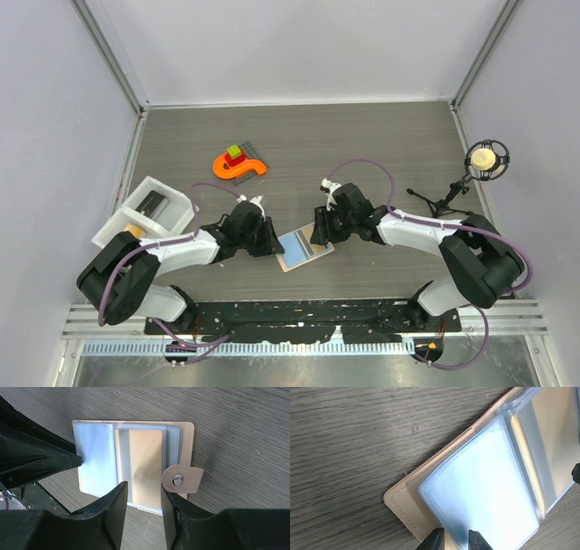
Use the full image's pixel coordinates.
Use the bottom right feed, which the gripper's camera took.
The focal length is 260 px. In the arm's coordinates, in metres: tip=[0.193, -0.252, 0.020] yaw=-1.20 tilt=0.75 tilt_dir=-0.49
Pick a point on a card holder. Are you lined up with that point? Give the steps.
Card holder: pixel (486, 486)
Spot straight below the gripper: (451, 533)
Error right in the picture ≈ 0.026 m
Error up in the picture ≈ 0.024 m
Picture right, in the arm's axes = (cos(yaw), sin(yaw)) = (cos(-1.20), sin(-1.20)) = (0.362, -0.932)
Picture up, in the arm's axes = (-sin(yaw), cos(yaw)) = (0.932, 0.362)
Move = error right × picture right + error up × picture up = 0.026 × (0.362, -0.932) + 0.024 × (0.932, 0.362) = (0.032, -0.016) m
New position = tip + move = (0.193, -0.252) + (0.032, -0.016) = (0.225, -0.268) m
Distance to move = √(0.032² + (-0.016)²) = 0.036 m
Lined up (within 0.02 m)? 0.036 ≥ 0.02, so no
